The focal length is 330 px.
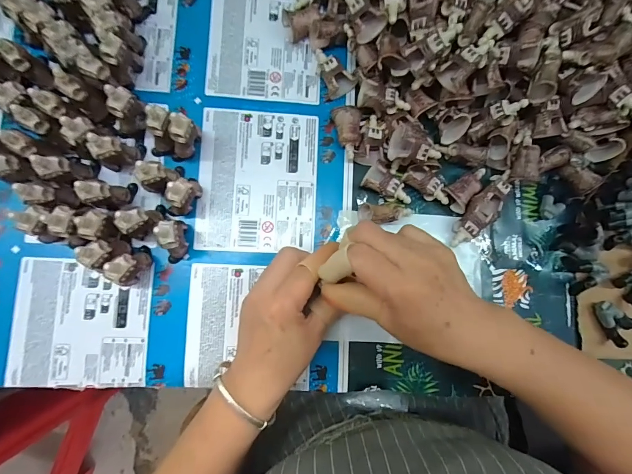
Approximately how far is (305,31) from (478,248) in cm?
27.2

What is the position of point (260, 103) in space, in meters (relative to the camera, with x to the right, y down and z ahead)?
(-0.054, -0.130, 0.324)

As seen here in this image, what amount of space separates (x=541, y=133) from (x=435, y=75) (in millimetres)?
111

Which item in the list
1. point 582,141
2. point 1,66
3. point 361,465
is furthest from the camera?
point 582,141

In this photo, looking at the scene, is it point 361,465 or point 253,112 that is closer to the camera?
point 361,465

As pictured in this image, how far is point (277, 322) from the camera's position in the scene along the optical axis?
0.243m

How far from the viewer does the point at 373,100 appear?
0.304 meters

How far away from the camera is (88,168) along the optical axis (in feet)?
0.940

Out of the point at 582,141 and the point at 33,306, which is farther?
the point at 582,141

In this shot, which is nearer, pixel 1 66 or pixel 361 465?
pixel 361 465

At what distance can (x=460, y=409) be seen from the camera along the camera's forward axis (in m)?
0.356

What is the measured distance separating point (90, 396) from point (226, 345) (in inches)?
28.70

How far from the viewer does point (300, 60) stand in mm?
332

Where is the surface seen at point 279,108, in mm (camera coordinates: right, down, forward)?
(-35, -126, 326)

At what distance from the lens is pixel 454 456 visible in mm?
214

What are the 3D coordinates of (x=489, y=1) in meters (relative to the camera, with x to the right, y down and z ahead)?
(0.145, -0.197, 0.278)

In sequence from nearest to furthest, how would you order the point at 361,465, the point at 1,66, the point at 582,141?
the point at 361,465
the point at 1,66
the point at 582,141

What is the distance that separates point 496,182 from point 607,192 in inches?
4.68

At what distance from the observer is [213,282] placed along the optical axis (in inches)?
11.86

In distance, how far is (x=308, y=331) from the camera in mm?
259

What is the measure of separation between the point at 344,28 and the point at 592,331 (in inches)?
14.92

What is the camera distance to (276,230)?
312 millimetres

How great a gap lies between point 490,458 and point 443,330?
8.5 cm
